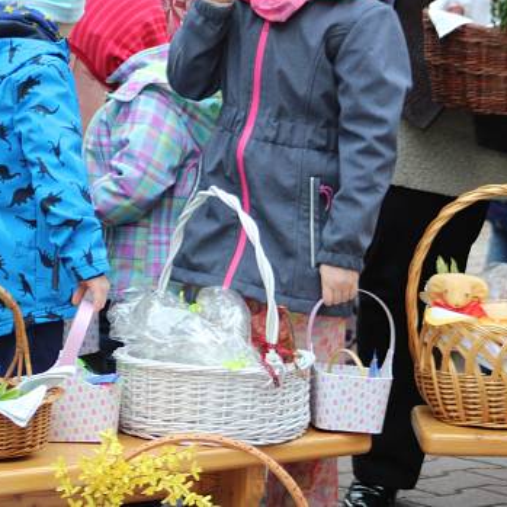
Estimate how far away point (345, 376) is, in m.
7.193
